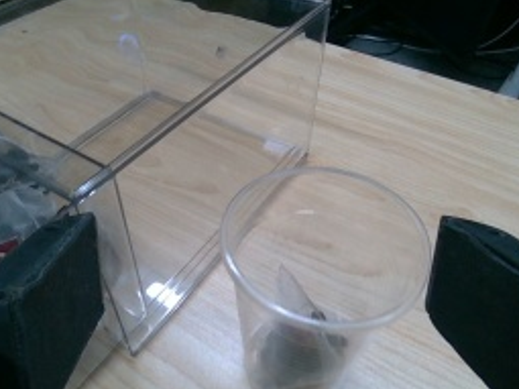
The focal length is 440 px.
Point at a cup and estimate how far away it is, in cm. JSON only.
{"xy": [322, 235], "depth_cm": 18.3}
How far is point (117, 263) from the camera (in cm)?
17.3
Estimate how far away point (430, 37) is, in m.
1.602
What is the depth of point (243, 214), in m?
0.163
